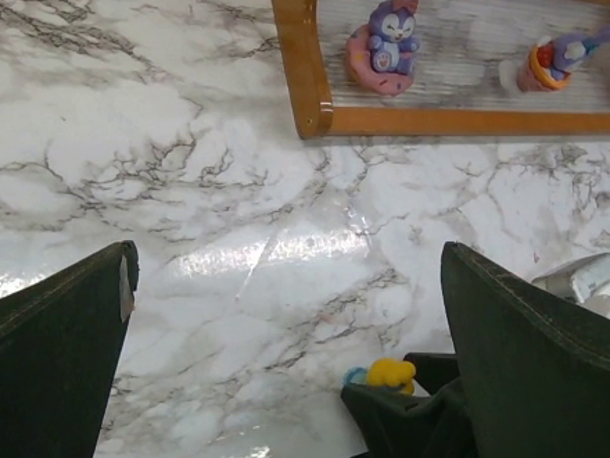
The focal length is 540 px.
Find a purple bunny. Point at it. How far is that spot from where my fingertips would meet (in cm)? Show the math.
Where the fingertips would meet: pixel (286, 255), depth ≈ 14.9 cm
Purple bunny: pixel (391, 24), depth ≈ 40.9 cm
Ahead = object depth - fingertip depth = 40.9 - 14.9 = 26.0 cm
Right of the fingertips ≈ 6.8 cm
Down from the fingertips ≈ -14.2 cm
Distance = √(ahead² + right² + down²) = √(26.0² + 6.8² + (-14.2)²) = 30.4 cm
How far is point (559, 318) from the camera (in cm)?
9.0
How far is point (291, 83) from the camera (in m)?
0.42
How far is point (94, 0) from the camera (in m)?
0.38
